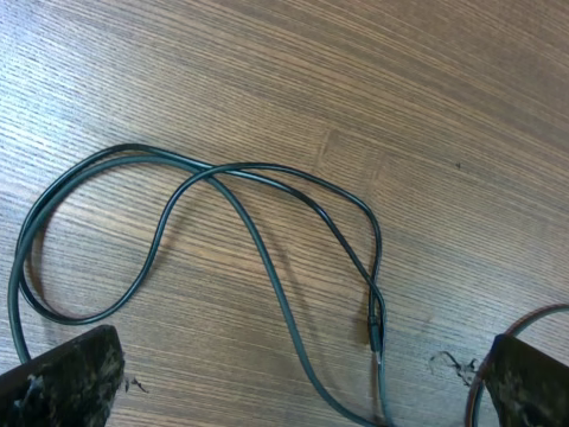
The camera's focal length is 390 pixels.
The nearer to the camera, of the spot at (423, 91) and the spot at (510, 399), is the spot at (510, 399).
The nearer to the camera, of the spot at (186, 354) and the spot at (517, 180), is the spot at (186, 354).
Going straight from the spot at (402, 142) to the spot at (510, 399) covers 18cm.
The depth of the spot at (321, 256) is 23cm.
